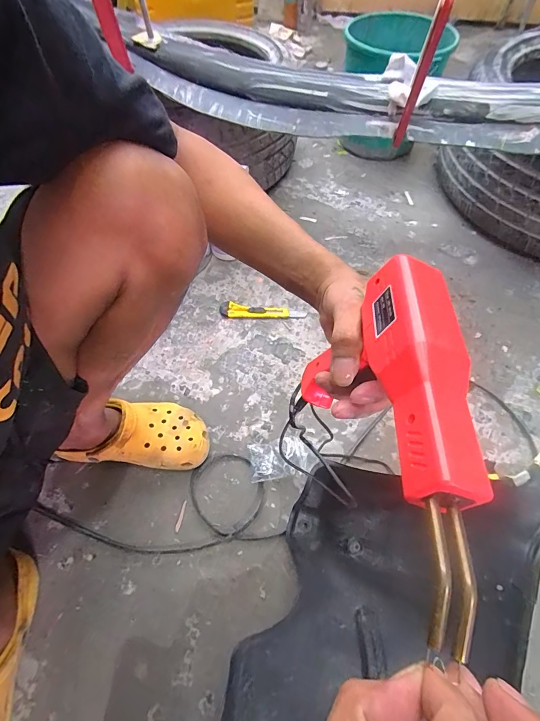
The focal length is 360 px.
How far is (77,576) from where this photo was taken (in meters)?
0.522

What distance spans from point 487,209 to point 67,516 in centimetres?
104.5

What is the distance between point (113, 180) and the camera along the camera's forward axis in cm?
25.9

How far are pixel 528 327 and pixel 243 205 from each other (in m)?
0.688

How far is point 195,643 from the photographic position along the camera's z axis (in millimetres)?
481

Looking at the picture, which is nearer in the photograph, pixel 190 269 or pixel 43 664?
pixel 190 269

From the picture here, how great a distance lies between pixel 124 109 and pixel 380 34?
1.125 m

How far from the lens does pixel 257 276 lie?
0.822 meters

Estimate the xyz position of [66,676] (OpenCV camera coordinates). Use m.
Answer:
(-0.260, 0.404, 0.465)

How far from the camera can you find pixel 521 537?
401mm

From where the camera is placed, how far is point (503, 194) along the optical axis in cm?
79.2

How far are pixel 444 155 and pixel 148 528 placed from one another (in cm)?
104.2

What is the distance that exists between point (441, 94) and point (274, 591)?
797 millimetres

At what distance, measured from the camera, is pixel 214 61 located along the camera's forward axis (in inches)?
25.78

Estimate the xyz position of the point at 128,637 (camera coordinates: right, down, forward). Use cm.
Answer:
(-18.7, 36.8, 48.3)

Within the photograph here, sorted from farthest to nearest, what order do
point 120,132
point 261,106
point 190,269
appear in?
point 261,106 → point 190,269 → point 120,132

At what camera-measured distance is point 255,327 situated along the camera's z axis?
2.453 ft

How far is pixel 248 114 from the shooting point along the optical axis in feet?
2.082

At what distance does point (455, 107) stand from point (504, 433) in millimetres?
539

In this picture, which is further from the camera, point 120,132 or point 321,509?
point 321,509

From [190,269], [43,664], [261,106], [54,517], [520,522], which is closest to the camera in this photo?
[190,269]

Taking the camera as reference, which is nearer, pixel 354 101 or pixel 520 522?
pixel 520 522

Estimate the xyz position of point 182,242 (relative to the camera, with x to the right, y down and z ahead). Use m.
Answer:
(-0.072, -0.097, 0.300)
